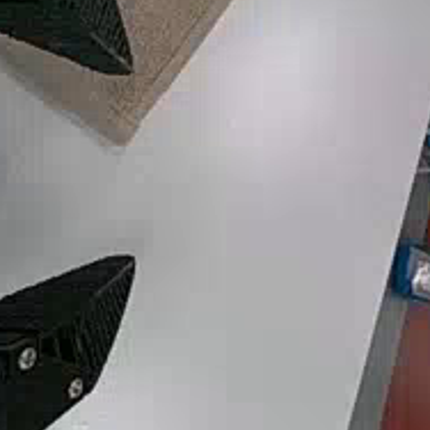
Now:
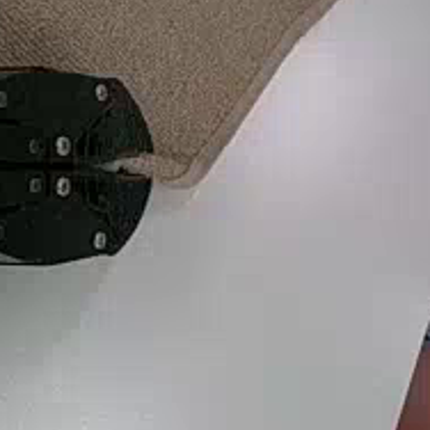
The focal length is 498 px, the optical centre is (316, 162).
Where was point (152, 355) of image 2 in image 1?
[163, 238]
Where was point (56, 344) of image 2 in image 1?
[88, 221]
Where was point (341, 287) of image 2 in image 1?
[316, 198]
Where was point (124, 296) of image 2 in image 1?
[137, 189]
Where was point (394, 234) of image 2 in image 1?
[360, 157]
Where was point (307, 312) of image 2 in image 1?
[288, 216]
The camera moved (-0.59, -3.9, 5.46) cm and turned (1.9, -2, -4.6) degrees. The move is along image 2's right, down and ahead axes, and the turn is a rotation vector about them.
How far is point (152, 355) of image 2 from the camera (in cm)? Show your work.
Match in image 1: (163, 238)
Lens distortion: small
Without the rotation = (163, 238) rotated by (-1.9, 2, 4.6) degrees = (175, 242)
Parallax in y = 242 - 355 = -113 px
Pixels from centre = 242 - 162 = 80 px
Depth = (focal length × move down - pixels from centre × move ahead) / parallax = (498 × (-3.9) - 80 × 5.46) / (-113) = (-1942.2 - 436.8) / (-113) = -2379 / (-113) = 21.1 cm
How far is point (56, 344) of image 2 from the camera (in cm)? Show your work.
Match in image 1: (88, 221)
Lens distortion: small
Without the rotation = (88, 221) rotated by (-1.9, 2, 4.6) degrees = (103, 219)
Parallax in y = 219 - 344 = -125 px
Pixels from centre = 219 - 162 = 57 px
Depth = (focal length × move down - pixels from centre × move ahead) / parallax = (498 × (-3.9) - 57 × 5.46) / (-125) = (-1942.2 - 311.22) / (-125) = -2253.42 / (-125) = 18.0 cm
